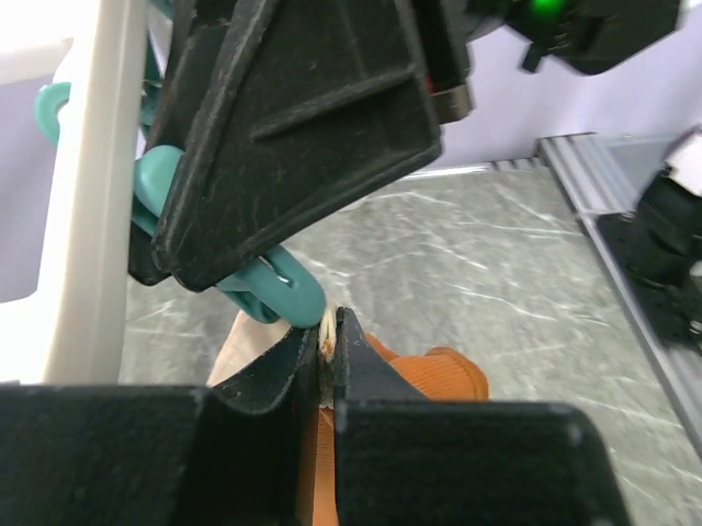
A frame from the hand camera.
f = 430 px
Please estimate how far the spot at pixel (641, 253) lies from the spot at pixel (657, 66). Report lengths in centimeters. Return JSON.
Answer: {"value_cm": 32.7}
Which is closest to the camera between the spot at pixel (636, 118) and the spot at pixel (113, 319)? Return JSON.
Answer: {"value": "spot at pixel (113, 319)"}
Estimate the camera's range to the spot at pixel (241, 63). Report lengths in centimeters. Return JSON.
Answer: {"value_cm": 9.2}
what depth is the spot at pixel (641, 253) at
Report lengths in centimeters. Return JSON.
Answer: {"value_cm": 49.6}
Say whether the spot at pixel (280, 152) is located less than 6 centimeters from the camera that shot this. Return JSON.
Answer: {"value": false}
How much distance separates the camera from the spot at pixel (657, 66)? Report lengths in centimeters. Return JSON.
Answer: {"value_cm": 62.4}
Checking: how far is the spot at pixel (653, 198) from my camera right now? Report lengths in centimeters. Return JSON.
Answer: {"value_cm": 44.2}
